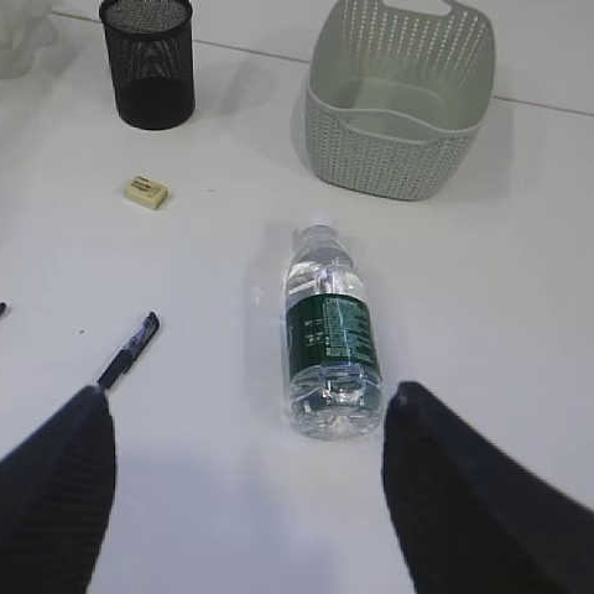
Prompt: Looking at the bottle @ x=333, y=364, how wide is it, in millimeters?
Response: approximately 56 millimeters

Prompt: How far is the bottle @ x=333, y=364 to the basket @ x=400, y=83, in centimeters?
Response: approximately 39.8 centimeters

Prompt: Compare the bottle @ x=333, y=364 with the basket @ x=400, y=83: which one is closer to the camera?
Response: the bottle

